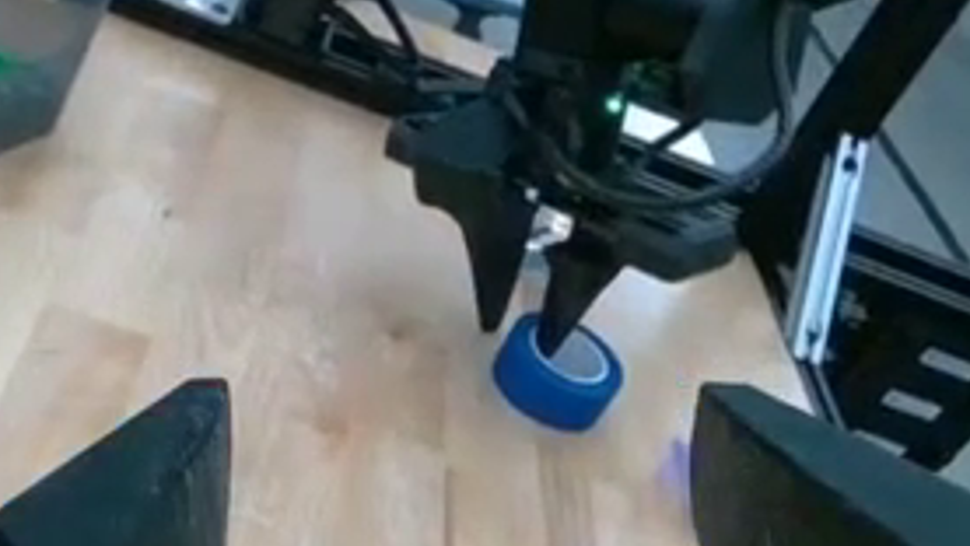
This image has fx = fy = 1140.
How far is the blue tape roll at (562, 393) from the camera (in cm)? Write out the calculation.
Real size ≈ 5.8 cm
Edges: (502, 345), (611, 400)
Size in pixels = √((611 − 502)² + (400 − 345)²) = 122 px
Distance from the camera = focal length × real size ÷ size in pixels = 1140 × 5.8 ÷ 122 = 54.2 cm
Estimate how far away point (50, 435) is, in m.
0.43
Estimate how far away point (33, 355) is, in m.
0.46
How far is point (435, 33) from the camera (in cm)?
84.7
